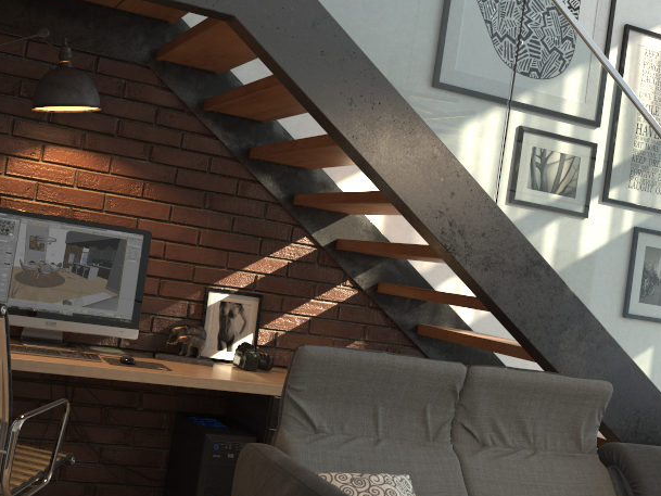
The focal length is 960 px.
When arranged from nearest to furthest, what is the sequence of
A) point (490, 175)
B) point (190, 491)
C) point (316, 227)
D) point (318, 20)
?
point (318, 20)
point (490, 175)
point (190, 491)
point (316, 227)

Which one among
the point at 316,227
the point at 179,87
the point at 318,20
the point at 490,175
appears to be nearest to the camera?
the point at 318,20

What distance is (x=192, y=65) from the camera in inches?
166

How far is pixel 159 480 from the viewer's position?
14.1ft

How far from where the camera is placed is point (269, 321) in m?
4.50

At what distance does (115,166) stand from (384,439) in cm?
175

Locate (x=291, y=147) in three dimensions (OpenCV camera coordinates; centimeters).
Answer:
(-16, -42, 394)

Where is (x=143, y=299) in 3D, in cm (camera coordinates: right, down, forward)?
(-82, 22, 425)

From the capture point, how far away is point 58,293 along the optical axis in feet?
12.9

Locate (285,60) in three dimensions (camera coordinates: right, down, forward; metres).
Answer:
(-0.15, -0.63, 3.20)

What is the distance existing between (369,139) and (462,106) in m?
0.43

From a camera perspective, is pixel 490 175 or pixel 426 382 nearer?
pixel 426 382

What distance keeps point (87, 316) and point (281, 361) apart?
990 mm

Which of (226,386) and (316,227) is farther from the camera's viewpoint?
(316,227)

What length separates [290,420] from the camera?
3135 mm

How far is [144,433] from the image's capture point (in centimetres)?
422

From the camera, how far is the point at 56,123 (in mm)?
4068

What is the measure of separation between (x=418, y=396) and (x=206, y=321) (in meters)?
1.35

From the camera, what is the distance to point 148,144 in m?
4.23

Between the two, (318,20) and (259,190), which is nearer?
(318,20)

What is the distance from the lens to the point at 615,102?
3.82 m

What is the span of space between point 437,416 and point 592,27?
2735mm

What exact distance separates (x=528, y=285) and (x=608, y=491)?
779 millimetres
